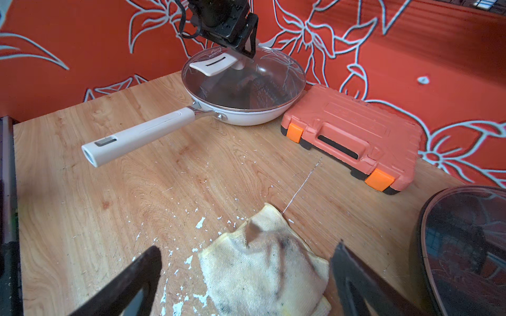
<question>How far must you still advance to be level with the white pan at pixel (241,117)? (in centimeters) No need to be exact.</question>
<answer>31 centimeters in the pointing direction.</answer>
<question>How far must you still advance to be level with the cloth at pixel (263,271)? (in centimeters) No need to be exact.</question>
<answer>9 centimeters in the pointing direction.</answer>
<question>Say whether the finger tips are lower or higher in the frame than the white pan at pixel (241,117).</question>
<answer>In the frame, the finger tips appear lower than the white pan at pixel (241,117).</answer>
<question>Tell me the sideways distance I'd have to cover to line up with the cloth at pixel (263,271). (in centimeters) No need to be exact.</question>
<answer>About 2 centimeters right, I think.</answer>
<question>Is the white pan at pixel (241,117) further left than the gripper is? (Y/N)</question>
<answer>Y</answer>
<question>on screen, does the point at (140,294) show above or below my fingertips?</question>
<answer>In the photo, the point at (140,294) is below the fingertips.</answer>
